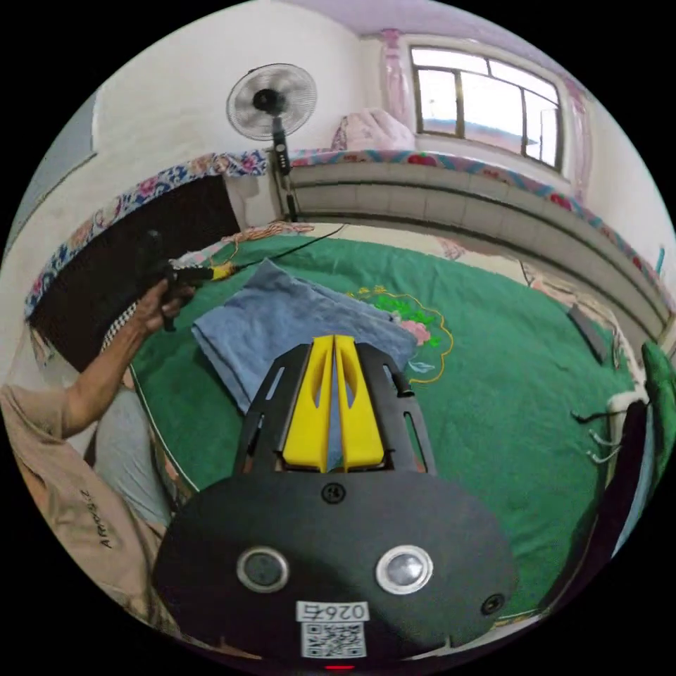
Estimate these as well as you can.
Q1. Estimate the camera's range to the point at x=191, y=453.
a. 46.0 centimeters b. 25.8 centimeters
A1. b. 25.8 centimeters

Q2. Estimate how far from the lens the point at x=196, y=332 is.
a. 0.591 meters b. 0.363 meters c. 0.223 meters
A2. b. 0.363 meters

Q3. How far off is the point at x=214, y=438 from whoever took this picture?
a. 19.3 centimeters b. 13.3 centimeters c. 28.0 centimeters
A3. c. 28.0 centimeters

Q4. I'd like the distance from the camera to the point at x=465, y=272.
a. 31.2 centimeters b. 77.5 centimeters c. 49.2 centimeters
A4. c. 49.2 centimeters

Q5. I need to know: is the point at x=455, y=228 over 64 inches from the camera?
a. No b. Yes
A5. a. No

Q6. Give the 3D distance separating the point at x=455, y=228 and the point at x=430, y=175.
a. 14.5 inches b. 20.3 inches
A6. a. 14.5 inches

